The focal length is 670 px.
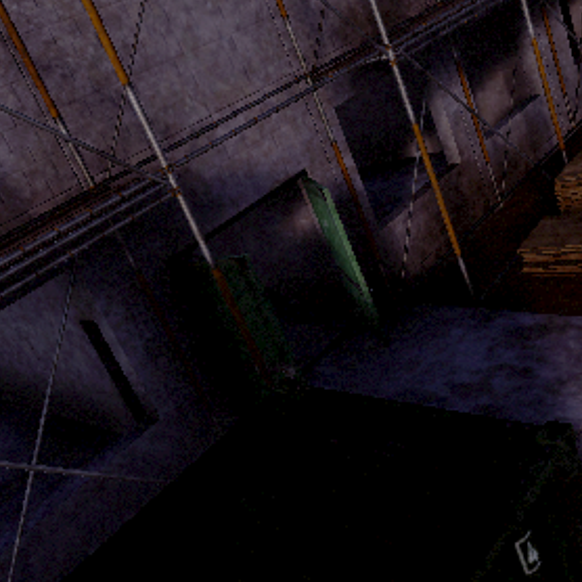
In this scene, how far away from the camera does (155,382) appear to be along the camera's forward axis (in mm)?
8322

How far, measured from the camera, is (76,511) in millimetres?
7583

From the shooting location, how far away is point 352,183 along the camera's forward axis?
10.9 m

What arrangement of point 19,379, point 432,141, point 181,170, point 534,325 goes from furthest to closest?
1. point 432,141
2. point 19,379
3. point 534,325
4. point 181,170

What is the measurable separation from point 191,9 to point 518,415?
258 inches

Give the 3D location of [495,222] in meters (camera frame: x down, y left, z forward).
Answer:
(-1.38, -4.11, 13.66)

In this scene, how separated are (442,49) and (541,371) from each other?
23.1ft

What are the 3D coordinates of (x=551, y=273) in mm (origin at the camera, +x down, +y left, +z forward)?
(-283, -4038, 10525)

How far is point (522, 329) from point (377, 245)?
9.56 ft

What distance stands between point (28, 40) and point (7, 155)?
1.32 m

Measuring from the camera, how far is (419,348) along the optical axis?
9820 millimetres

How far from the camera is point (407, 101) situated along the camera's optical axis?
906 centimetres

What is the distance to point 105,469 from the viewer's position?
7.84 m

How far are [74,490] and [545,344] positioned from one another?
6.17m

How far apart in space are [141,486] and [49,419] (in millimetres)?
5080

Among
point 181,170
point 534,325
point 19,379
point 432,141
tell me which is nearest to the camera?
point 181,170

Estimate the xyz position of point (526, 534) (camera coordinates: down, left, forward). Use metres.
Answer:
(1.26, -1.21, 3.51)

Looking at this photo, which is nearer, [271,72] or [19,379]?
[271,72]

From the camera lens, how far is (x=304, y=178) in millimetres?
9989

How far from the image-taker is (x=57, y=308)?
9729mm

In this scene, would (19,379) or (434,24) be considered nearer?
(434,24)

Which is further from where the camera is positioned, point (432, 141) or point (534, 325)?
point (432, 141)

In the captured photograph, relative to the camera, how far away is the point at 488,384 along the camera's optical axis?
859cm
